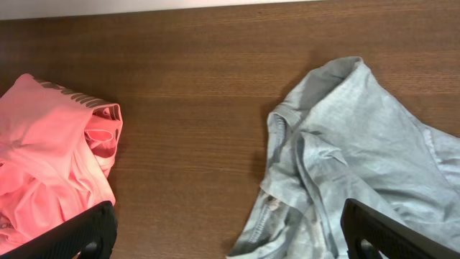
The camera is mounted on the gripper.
If arms enter from the left and right edges of the photo and the nearer arm always does the grasp, should the right arm take the salmon-pink garment at <61, 124>?
no
Which half of the frame is the better place to drop a tool that must not touch the part of the pale blue-green soft cloth T-shirt at <353, 150>, right or left?
left
In a left-to-right scan of the image, is the salmon-pink garment at <61, 124> met after or before the midpoint?
before
